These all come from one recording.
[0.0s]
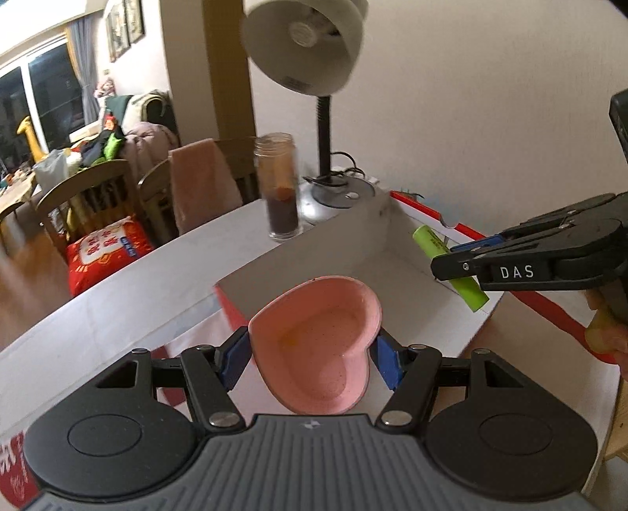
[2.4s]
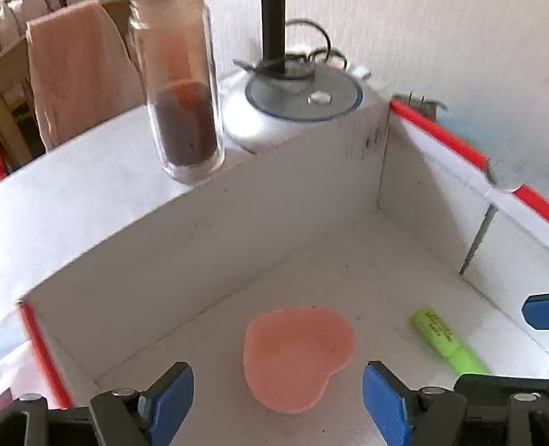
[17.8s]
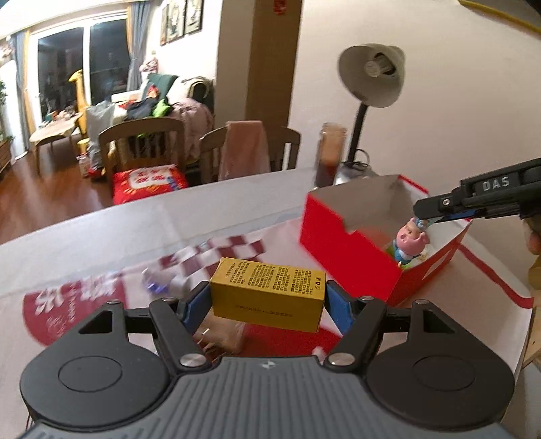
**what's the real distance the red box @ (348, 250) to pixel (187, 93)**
1900 millimetres

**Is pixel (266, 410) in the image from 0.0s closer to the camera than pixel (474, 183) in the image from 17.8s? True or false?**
false

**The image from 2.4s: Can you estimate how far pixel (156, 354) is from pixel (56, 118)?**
640 millimetres

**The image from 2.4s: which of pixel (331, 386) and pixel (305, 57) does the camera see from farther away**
pixel (305, 57)

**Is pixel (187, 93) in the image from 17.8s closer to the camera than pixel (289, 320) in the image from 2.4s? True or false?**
false

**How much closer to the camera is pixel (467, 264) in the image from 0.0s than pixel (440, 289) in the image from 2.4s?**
137 millimetres

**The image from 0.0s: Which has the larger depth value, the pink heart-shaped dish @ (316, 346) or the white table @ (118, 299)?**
the white table

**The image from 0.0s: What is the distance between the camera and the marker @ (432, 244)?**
217 millimetres

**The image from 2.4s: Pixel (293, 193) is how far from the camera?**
285 millimetres

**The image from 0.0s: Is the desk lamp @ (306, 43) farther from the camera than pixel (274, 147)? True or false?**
false

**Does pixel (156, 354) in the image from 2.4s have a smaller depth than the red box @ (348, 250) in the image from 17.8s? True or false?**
true

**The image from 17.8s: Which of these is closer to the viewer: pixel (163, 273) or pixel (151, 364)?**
pixel (151, 364)

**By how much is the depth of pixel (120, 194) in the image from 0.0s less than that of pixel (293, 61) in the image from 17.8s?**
619 millimetres

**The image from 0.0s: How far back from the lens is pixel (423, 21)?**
408 millimetres

